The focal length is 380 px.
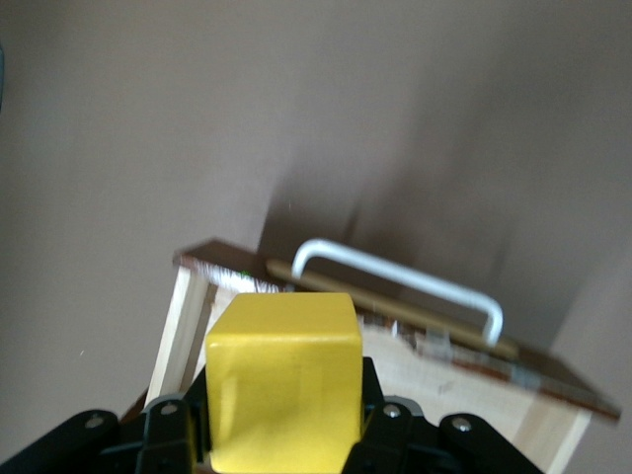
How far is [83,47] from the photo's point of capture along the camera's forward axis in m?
0.426

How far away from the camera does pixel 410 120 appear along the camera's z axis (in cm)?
40.1

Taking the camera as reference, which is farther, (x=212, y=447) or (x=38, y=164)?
(x=38, y=164)

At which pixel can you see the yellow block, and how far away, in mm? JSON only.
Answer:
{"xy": [284, 380], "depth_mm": 130}

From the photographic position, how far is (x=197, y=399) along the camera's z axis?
124mm

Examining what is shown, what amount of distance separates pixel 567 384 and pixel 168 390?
303mm

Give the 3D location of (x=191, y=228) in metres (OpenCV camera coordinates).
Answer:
(-0.153, -0.012, 0.457)

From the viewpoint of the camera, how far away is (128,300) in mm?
489

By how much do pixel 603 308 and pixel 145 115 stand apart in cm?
55.8

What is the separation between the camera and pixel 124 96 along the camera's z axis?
0.432 m

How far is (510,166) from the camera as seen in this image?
399 mm

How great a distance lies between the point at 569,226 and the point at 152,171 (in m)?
0.469

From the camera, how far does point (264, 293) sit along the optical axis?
170mm

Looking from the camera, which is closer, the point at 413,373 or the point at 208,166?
the point at 413,373

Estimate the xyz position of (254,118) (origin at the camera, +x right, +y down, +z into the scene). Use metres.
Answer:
(-0.071, -0.132, 0.420)

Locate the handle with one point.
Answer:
(405, 281)

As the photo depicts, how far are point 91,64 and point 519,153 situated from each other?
48.1 centimetres

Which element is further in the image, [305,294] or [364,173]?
[364,173]

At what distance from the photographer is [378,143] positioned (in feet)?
1.345
